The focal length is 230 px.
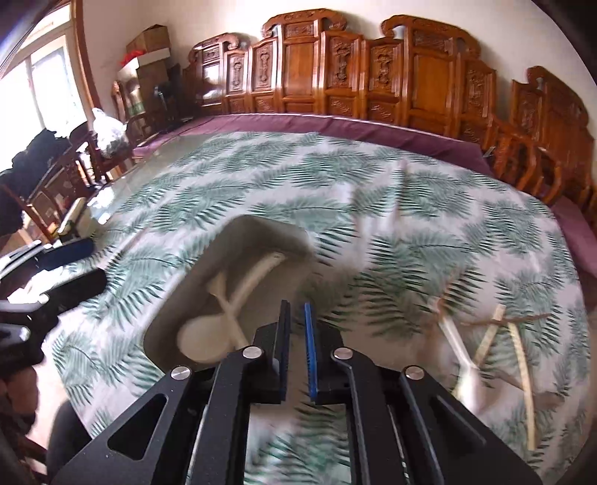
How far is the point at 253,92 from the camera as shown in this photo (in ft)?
3.857

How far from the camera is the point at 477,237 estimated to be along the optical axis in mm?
297

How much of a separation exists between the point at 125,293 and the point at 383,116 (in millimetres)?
1231

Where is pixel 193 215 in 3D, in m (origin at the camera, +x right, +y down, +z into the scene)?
(-0.193, -0.068, 0.393)

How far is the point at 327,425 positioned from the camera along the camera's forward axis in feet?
0.554

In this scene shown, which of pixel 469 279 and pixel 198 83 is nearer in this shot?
pixel 469 279

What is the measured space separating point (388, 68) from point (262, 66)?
2.424ft

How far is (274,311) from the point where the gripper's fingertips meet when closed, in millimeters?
130

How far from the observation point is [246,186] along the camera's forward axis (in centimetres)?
43.6

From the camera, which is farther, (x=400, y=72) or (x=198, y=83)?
(x=198, y=83)

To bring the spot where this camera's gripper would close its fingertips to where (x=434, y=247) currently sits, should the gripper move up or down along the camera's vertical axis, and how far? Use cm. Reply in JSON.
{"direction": "up", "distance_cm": 4.3}

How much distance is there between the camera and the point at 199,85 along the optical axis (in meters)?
1.289

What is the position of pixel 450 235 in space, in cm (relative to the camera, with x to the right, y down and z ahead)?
(24.2, -2.5, 30.4)

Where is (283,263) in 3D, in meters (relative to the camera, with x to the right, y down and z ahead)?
(-0.017, 0.015, 0.294)

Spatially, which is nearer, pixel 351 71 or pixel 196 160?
pixel 196 160

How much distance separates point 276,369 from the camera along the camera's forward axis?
0.074m

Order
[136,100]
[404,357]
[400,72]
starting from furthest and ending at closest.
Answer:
[136,100] → [400,72] → [404,357]

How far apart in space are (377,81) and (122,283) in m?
1.267

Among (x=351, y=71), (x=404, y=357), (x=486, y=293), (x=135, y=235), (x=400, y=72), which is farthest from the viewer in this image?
(x=351, y=71)

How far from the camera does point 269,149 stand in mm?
544

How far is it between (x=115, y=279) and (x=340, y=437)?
0.405m

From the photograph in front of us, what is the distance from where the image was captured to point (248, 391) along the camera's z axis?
6.4 centimetres

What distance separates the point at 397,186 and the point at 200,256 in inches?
14.11

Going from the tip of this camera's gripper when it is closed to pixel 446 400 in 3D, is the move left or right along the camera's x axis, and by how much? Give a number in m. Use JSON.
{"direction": "right", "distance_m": 0.046}

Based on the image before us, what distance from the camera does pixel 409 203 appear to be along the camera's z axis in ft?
1.179

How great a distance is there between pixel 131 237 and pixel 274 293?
0.333 metres

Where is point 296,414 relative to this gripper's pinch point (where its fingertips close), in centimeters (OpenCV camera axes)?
(-0.1, 11.7, 4.9)
